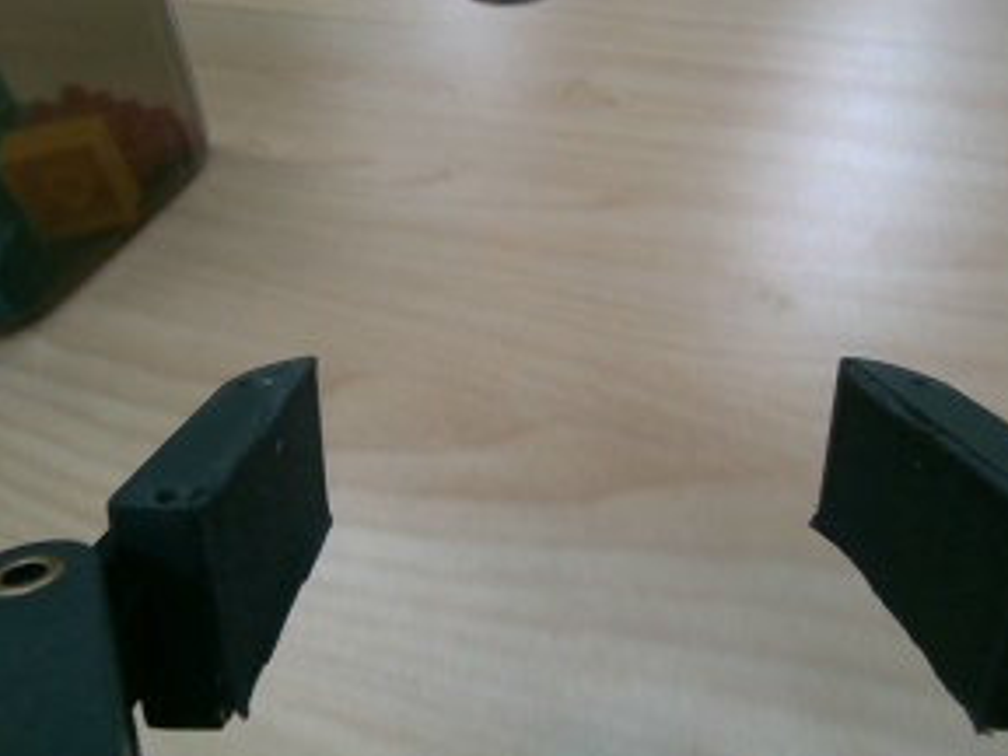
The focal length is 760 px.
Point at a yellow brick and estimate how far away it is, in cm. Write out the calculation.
Location: (64, 166)
Edges: (58, 125), (79, 232)
Apparent size = sqrt((79 - 58)^2 + (232 - 125)^2) = 109 px
Real size: about 3.4 cm
Distance = focal length * real size / apparent size = 760 * 3.4 / 109 = 23.7 cm
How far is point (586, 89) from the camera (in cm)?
31.0
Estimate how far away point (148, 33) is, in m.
0.246
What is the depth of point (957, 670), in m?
0.076
